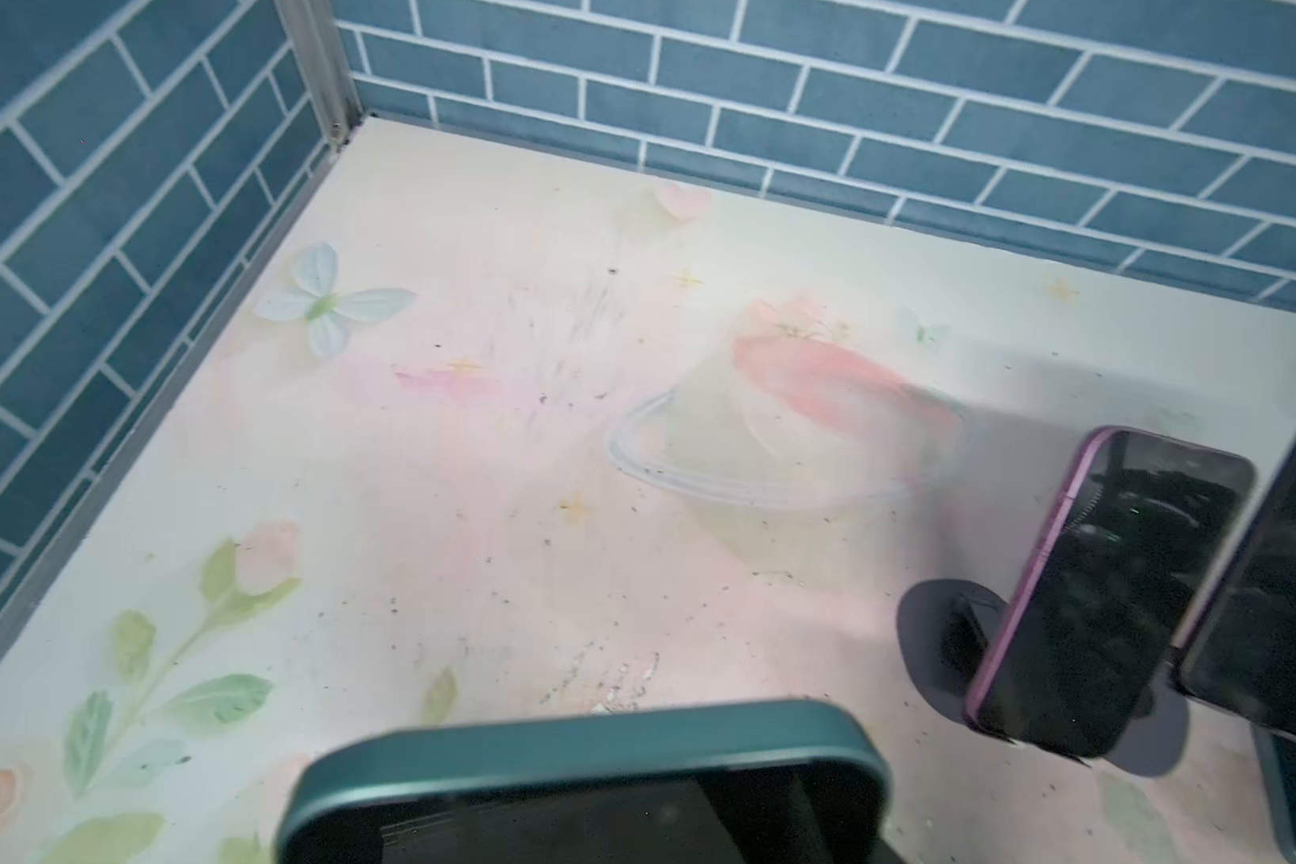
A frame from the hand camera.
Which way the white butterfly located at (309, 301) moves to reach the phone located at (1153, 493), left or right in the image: right.
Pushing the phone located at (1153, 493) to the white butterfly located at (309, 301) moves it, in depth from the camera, farther
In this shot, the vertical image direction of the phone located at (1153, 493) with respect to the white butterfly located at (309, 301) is down.
